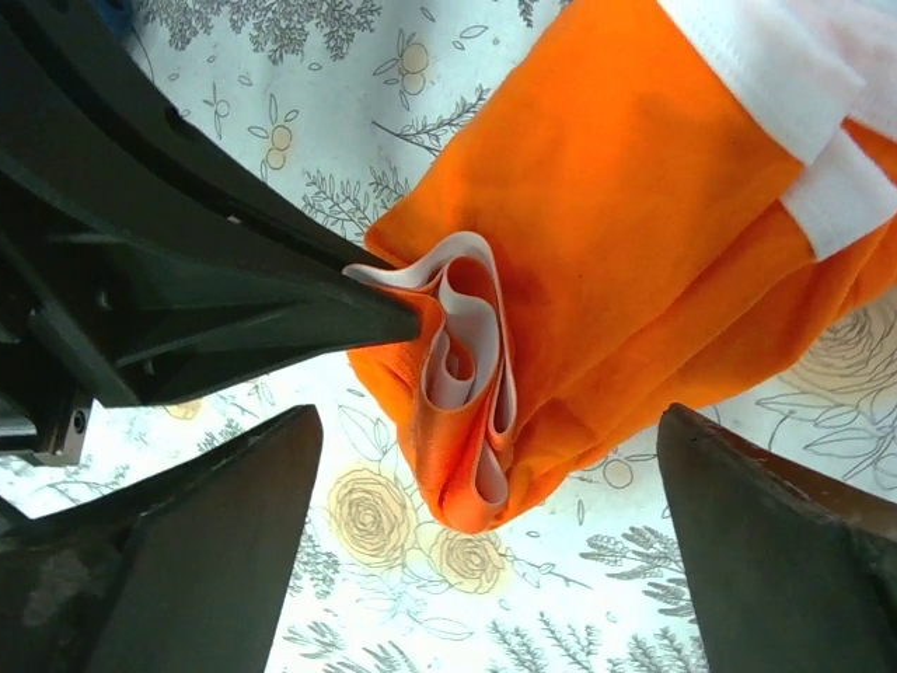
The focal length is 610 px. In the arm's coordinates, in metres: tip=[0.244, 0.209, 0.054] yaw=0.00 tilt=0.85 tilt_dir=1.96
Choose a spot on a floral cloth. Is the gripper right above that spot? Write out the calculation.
Floral cloth: pixel (332, 87)
Spot straight below the gripper: (494, 413)
Gap right in the picture ~ -0.080 m
Gap up in the picture ~ 0.102 m
Picture right, in the arm's axes = (cos(yaw), sin(yaw)) = (cos(0.00), sin(0.00)) = (1.000, 0.000)
Picture up, in the arm's axes = (-sin(yaw), cos(yaw)) = (0.000, 1.000)
Move = gap right * picture right + gap up * picture up = -0.080 * (1.000, 0.000) + 0.102 * (0.000, 1.000) = (-0.080, 0.102) m
Goal = tip + move = (0.244, 0.209) + (-0.080, 0.102) = (0.164, 0.311) m
Length of the move = sqrt((-0.080)**2 + 0.102**2) = 0.130 m
Lined up (within 0.02 m)? 0.130 >= 0.02, so no
